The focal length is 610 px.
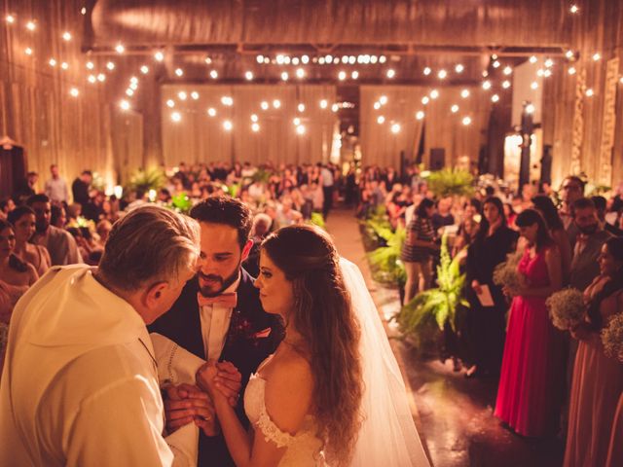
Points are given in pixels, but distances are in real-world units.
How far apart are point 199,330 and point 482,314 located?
13.7 ft

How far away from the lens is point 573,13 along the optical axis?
561 inches

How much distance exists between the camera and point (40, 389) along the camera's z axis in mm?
1315

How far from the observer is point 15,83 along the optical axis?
1198 cm

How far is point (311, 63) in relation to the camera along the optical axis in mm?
22312

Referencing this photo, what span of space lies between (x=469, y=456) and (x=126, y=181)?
16.6m

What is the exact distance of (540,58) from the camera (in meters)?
16.4

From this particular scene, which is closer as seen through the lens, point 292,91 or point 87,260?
point 87,260

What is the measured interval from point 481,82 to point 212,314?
72.8 ft

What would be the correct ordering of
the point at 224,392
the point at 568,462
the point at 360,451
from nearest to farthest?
1. the point at 224,392
2. the point at 360,451
3. the point at 568,462

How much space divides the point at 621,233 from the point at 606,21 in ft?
30.5

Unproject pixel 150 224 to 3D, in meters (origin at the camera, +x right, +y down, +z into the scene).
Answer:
(-0.40, -0.02, 1.50)

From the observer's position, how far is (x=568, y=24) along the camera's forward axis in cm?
1449

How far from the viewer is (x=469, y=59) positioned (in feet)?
73.0

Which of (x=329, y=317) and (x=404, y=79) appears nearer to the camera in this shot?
(x=329, y=317)

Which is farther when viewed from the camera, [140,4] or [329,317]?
[140,4]

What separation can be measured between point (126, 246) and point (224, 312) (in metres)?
0.76

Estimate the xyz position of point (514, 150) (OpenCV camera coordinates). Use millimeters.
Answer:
(6451, -2645, 19297)

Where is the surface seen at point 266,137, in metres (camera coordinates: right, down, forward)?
(-1.74, -3.68, 23.33)

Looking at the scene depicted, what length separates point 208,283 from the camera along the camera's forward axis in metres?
2.21

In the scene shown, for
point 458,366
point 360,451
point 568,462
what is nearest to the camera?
point 360,451

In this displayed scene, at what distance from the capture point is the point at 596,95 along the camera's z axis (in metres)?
13.3

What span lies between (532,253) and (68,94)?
13222 mm
